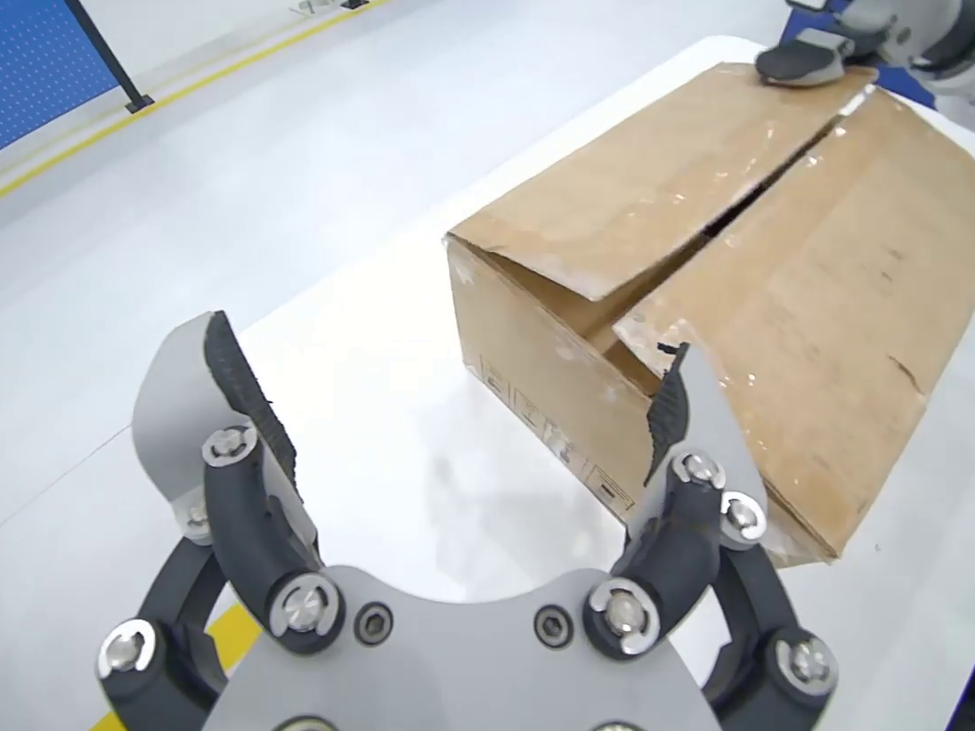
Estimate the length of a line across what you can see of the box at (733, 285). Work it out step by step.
Real span: about 23.8 cm
Opposite edges: (572, 153), (910, 432)
Span in the image = sqrt((910 - 572)^2 + (432 - 153)^2) = 438 px
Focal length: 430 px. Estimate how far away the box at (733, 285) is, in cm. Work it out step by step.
Distance from the camera = focal length * real span / span in the image = 430 * 23.8 / 438 = 23.4 cm
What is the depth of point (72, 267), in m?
1.50
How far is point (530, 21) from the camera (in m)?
2.19
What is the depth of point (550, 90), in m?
1.82
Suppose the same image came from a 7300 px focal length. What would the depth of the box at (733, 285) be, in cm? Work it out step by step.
Distance from the camera = focal length * real span / span in the image = 7300 * 23.8 / 438 = 396.7 cm
